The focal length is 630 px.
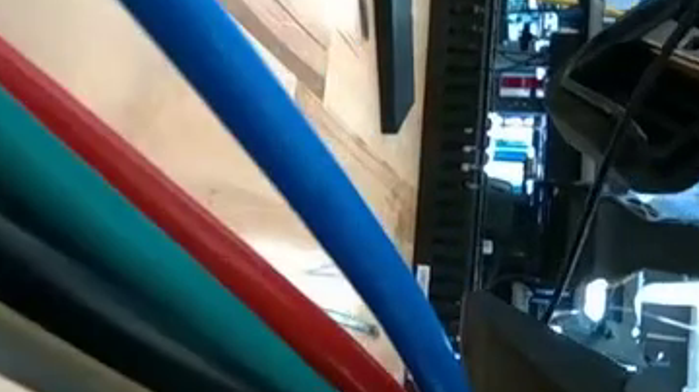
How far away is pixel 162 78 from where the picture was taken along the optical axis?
0.14 m

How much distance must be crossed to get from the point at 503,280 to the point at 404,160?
18.3cm

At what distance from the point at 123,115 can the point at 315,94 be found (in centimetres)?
11.2

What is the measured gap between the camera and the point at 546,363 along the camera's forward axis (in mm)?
76

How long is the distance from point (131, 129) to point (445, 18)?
0.38 meters

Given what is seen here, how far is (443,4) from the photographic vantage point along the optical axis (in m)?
0.48

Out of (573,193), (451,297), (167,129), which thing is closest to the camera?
(167,129)

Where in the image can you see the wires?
(185,243)

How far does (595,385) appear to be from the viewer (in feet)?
0.23

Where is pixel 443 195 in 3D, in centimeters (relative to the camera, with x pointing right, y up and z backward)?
(6.9, 0.1, -46.8)

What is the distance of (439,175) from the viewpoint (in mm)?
468

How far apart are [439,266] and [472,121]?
110mm

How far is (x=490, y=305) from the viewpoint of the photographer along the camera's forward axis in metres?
0.10

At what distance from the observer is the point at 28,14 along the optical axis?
0.10 m

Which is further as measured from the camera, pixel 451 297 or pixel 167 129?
pixel 451 297

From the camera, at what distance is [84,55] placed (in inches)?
4.69

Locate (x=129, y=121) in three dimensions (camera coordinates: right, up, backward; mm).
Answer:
(-48, 16, -135)
